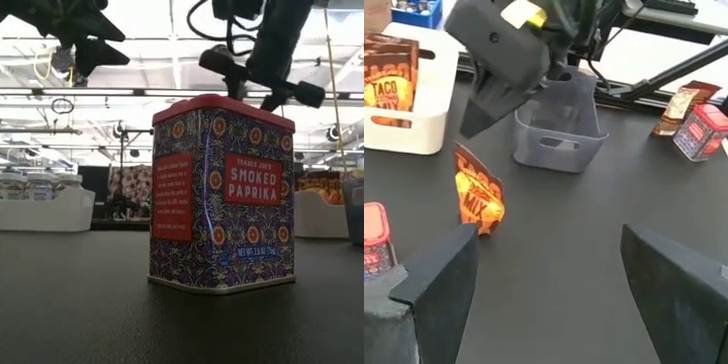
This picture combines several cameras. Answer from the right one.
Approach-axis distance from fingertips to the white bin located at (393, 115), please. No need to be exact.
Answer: 34 centimeters
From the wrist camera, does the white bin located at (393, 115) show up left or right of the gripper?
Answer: Left
